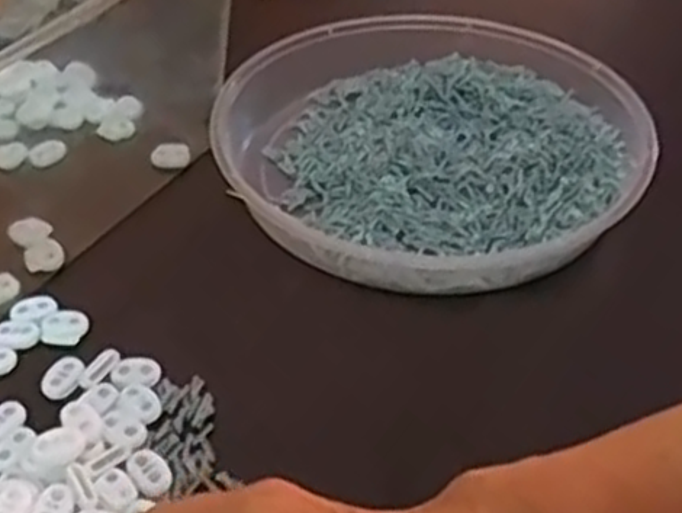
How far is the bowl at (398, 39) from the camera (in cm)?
55.9
